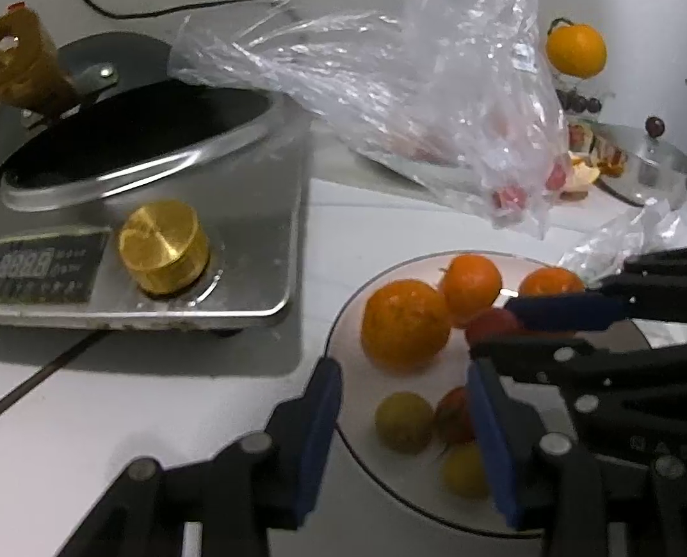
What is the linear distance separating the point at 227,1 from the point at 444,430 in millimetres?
586

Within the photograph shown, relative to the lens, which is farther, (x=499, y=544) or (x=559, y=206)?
(x=559, y=206)

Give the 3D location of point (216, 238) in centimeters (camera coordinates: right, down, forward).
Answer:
(-6.0, -1.9, 17.7)

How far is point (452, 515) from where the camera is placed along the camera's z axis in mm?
119

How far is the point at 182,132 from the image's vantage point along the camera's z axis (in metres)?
0.246

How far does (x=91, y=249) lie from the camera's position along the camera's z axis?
17.7cm

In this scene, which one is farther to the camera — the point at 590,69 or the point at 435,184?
the point at 590,69

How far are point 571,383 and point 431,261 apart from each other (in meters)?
0.133

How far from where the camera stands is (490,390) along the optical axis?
0.307 feet

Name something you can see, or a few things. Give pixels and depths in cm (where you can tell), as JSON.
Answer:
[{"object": "tomato", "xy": [490, 325], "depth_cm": 16.5}, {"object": "plate", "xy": [353, 320], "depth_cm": 19.9}, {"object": "chopstick", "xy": [9, 402]}, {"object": "yellow fruit", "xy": [402, 423], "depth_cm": 15.4}]

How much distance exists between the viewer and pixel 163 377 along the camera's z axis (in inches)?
8.12

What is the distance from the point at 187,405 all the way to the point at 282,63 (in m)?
0.298

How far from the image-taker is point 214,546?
0.053m

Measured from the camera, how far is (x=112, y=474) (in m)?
0.156

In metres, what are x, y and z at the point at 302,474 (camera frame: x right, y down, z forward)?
(-0.010, 0.042, 0.076)

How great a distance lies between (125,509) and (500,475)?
7.8 centimetres

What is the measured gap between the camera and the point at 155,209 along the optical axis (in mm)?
156
